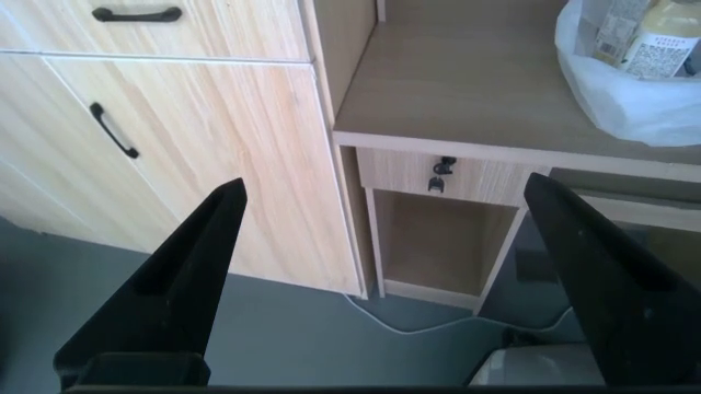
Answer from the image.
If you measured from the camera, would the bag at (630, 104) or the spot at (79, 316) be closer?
the bag at (630, 104)
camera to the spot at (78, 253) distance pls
1.211 m
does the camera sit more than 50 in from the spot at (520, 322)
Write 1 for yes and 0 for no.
0
